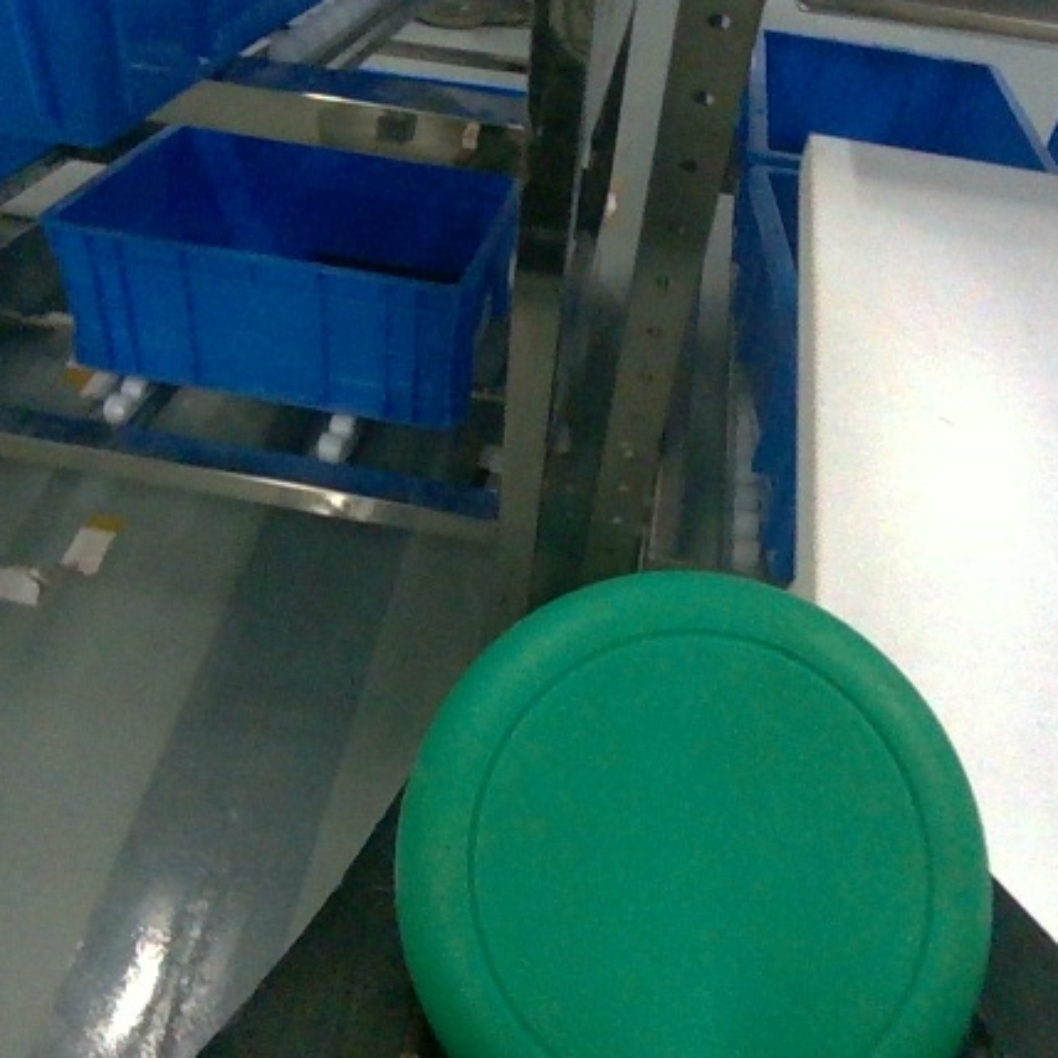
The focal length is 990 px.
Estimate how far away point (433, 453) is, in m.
1.173
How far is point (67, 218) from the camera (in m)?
0.960
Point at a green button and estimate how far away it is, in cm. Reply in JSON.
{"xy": [688, 829], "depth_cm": 6.5}
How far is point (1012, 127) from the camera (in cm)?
120.1
